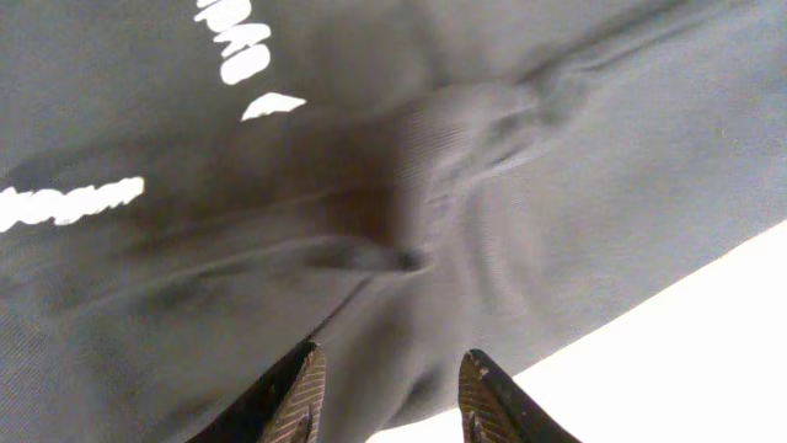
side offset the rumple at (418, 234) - right 10 mm
